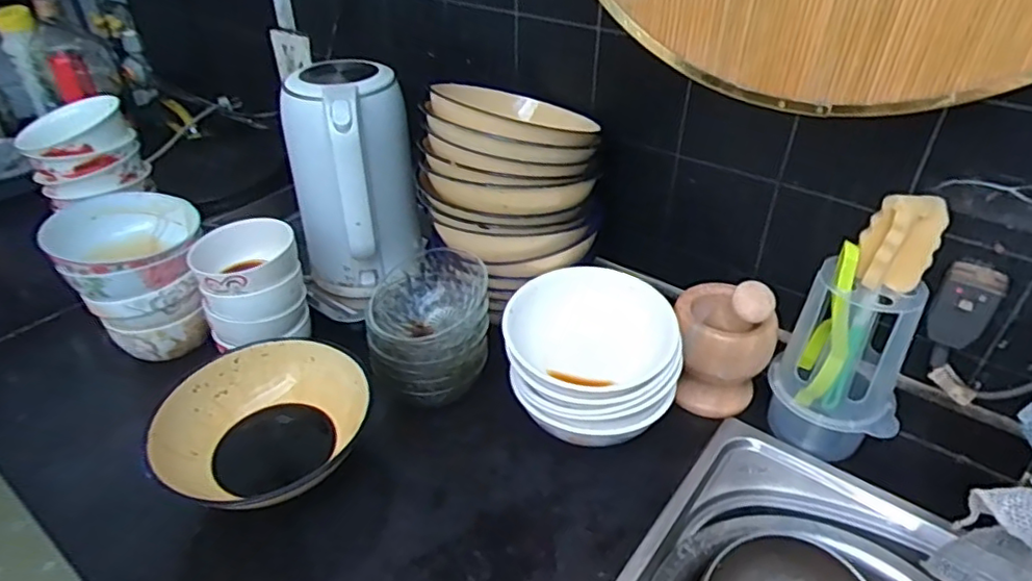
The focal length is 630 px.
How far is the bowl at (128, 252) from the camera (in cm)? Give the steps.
Opposite edges: (42, 251), (199, 214)
Real span: about 17.7 cm
Span in pixels = sqrt((199 - 42)^2 + (251 - 214)^2) = 161 px
Depth = focal length * real span / span in pixels = 630 * 17.7 / 161 = 69.3 cm
